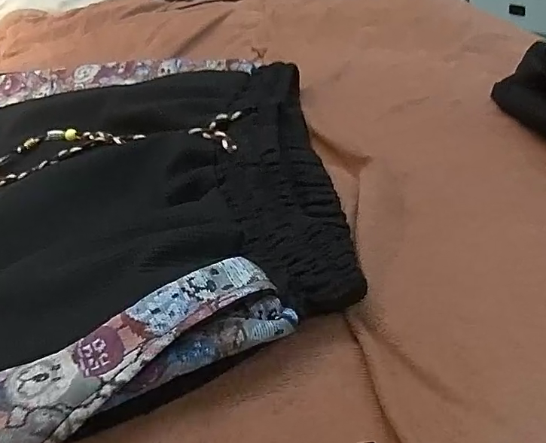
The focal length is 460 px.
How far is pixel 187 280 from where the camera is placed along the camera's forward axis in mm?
208

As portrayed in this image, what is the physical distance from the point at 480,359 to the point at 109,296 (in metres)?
0.185

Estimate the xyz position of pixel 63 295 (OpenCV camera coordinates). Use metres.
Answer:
(-0.104, 0.036, 0.217)

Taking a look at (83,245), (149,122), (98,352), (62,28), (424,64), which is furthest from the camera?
(62,28)

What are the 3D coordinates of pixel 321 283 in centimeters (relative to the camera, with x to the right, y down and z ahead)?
(2.4, 2.9, 22.9)

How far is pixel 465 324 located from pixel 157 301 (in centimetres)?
15.5

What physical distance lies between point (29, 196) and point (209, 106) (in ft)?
0.522

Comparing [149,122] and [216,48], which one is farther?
[216,48]

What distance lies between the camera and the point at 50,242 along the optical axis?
10.13 inches

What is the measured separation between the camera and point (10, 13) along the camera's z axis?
2.700 feet

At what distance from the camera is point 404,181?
320mm

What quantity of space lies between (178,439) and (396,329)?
0.381ft

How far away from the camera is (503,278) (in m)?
0.252

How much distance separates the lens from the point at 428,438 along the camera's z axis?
0.181 m

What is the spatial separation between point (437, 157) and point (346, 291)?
0.171 m

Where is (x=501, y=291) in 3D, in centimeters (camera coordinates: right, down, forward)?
(13.2, 3.2, 24.4)

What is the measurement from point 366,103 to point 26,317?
33.0 cm

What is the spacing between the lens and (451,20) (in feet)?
1.942

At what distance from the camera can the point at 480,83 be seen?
0.461 metres

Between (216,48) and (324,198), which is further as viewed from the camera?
(216,48)

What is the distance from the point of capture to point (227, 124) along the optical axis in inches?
13.81

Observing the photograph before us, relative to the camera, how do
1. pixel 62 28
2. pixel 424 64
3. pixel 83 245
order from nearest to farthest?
pixel 83 245, pixel 424 64, pixel 62 28

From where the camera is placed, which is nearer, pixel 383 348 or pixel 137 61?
pixel 383 348
